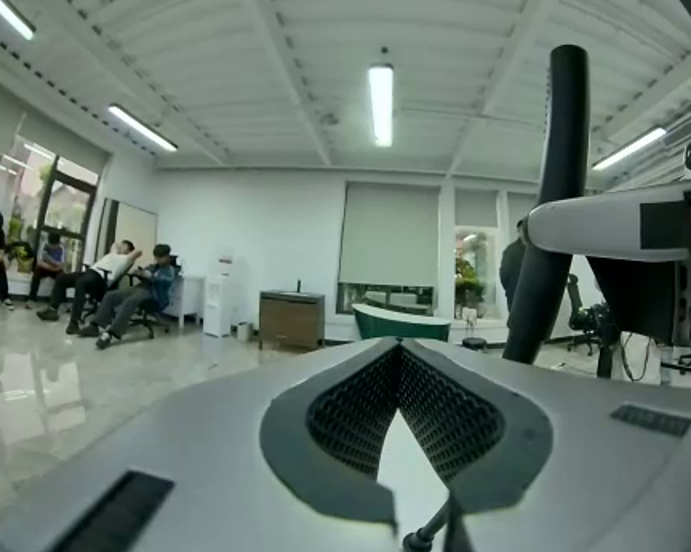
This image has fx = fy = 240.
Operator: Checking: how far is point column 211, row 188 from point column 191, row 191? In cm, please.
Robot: Roughly 46.8 cm in a straight line.
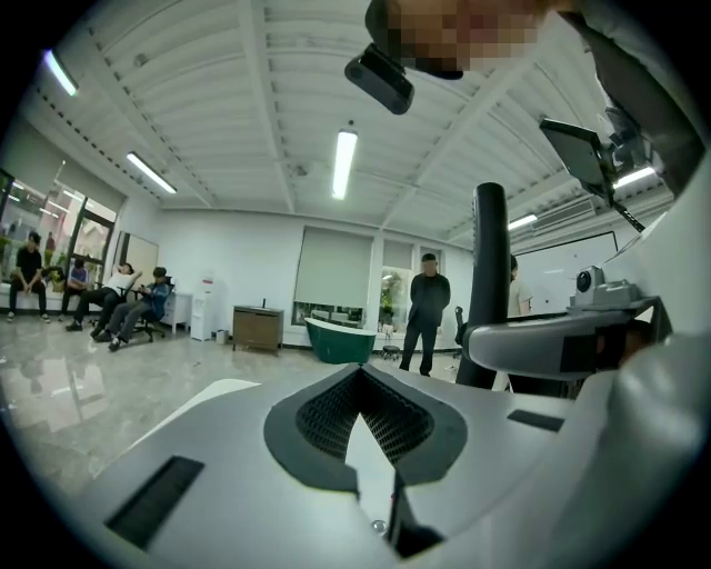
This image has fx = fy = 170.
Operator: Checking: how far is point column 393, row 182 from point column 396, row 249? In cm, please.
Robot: Roughly 168.2 cm in a straight line.
